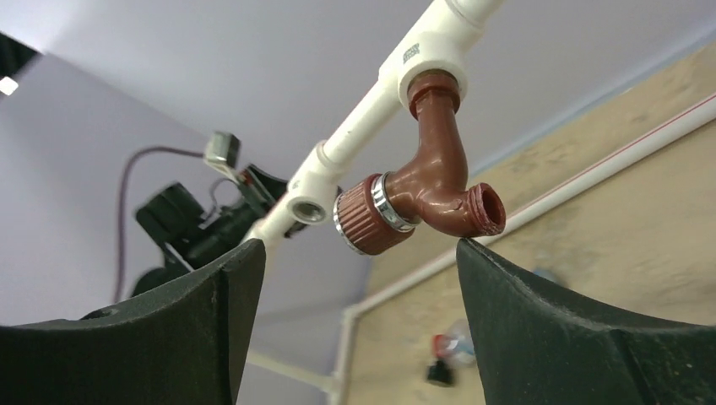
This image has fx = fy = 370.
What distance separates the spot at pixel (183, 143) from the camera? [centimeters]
Around 90.1 centimeters.
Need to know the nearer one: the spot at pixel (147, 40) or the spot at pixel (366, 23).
The spot at pixel (366, 23).
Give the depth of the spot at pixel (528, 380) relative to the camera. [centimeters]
Around 8.7 centimeters.
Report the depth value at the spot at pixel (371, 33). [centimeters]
Around 61.0 centimeters.
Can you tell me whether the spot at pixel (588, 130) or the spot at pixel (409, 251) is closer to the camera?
The spot at pixel (588, 130).
